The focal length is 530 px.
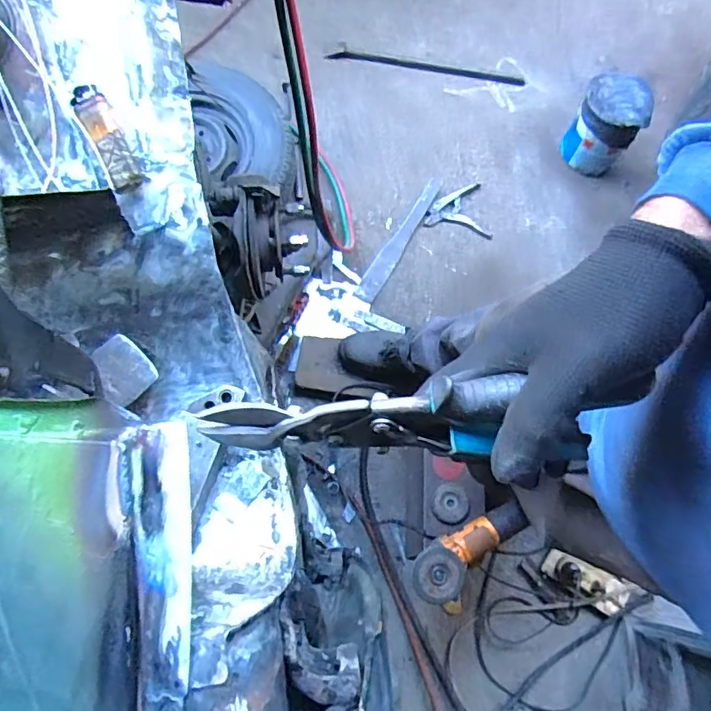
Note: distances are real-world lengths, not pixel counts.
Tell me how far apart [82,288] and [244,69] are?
1.492 meters

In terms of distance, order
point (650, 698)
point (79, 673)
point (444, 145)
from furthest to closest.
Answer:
point (444, 145) → point (650, 698) → point (79, 673)

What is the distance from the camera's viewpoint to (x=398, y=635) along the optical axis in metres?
1.244

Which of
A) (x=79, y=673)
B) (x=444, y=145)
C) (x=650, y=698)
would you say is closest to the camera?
(x=79, y=673)

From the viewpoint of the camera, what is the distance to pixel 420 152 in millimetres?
1570

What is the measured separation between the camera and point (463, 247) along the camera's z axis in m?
1.498

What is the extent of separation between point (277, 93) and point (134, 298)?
1.291m

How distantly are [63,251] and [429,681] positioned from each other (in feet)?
4.007

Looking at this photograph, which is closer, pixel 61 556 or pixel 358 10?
pixel 61 556

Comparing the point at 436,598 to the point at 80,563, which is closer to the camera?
the point at 80,563

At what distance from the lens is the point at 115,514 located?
0.848ft

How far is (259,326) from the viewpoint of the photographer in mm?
1294

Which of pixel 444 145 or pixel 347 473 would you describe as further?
pixel 444 145

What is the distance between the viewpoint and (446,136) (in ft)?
5.215

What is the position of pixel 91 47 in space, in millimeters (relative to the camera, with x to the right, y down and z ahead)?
(-197, -229, 391)

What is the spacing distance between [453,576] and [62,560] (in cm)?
81.0

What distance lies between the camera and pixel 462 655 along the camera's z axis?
121.6 centimetres

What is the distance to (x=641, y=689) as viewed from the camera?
3.909ft

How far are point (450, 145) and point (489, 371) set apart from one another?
146.6 centimetres

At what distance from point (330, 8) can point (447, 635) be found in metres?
1.820

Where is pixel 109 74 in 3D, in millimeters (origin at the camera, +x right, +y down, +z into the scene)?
(-183, -209, 390)

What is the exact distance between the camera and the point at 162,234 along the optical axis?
39.2 cm

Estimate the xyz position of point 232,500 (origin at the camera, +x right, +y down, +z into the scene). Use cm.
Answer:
(-9.5, 11.2, 40.6)
